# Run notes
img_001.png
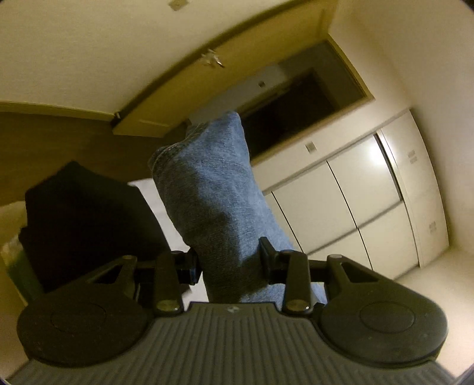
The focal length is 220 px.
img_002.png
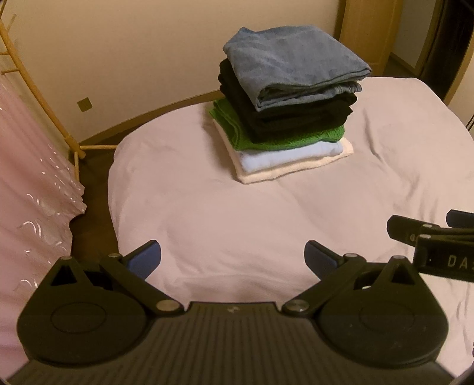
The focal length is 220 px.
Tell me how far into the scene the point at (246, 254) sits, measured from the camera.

402 millimetres

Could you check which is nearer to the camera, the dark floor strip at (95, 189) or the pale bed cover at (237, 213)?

the pale bed cover

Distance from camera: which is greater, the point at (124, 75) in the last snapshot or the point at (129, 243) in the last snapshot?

the point at (124, 75) in the last snapshot

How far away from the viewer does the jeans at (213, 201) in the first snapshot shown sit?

121 millimetres

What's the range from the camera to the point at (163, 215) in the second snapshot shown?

449 millimetres

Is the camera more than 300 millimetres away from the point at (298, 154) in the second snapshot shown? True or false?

true

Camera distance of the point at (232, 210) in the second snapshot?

450 millimetres

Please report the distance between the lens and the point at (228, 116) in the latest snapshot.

442 millimetres

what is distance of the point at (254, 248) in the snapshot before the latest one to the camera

124 millimetres

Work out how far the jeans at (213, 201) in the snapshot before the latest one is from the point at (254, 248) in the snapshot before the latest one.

35 millimetres

